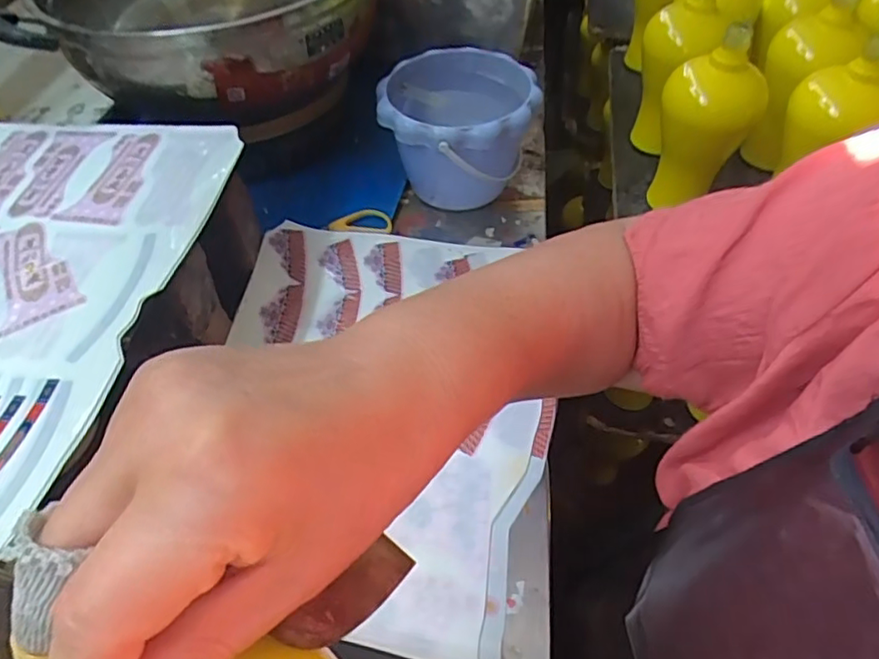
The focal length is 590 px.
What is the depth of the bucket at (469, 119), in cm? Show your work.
Opposite edges: (376, 101), (542, 101)
Actual size ≈ 17.0 cm
Apparent size = 542 - 376 = 166 px
Depth = focal length · actual size / apparent size = 590 · 17.0 / 166 = 60.4 cm
